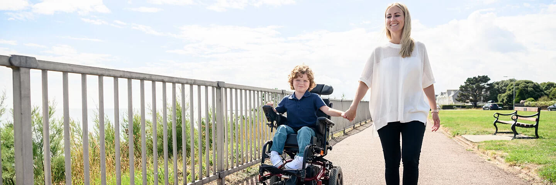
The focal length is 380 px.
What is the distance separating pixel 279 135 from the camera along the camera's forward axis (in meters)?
3.90

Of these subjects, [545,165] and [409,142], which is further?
[545,165]

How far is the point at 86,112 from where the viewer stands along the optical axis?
3000mm

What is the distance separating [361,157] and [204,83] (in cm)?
403

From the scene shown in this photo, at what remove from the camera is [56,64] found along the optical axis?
9.01 ft

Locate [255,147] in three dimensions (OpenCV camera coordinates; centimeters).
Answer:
(-36, 89, 622)

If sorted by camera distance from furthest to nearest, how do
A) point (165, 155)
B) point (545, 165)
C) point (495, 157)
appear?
1. point (495, 157)
2. point (545, 165)
3. point (165, 155)

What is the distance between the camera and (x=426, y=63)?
3.31m

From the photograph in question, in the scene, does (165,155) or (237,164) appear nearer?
(165,155)

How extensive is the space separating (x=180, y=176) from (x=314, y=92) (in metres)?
2.19

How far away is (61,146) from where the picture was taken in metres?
4.75

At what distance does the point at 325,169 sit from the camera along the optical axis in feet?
13.3

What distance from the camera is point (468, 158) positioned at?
297 inches

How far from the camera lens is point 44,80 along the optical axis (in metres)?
2.67

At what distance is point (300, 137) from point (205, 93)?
158 centimetres

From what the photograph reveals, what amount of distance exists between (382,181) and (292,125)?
180cm

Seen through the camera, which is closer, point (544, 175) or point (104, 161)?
point (104, 161)

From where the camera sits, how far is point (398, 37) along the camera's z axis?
10.8 ft

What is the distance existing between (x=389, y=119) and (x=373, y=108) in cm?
22

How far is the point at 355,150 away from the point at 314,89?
4373 millimetres

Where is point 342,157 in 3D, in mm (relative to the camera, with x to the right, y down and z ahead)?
(1279, 1279, 7590)

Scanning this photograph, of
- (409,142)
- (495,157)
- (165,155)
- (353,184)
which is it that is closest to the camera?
(409,142)

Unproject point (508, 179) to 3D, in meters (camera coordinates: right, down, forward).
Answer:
(3.34, 1.26, 5.57)
